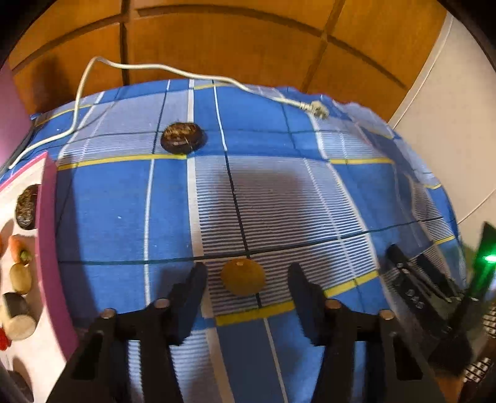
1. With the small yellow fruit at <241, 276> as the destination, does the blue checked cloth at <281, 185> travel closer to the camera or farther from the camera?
Closer
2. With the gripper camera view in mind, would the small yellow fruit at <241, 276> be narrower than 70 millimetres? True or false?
True
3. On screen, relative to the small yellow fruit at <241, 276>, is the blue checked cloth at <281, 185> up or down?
Up
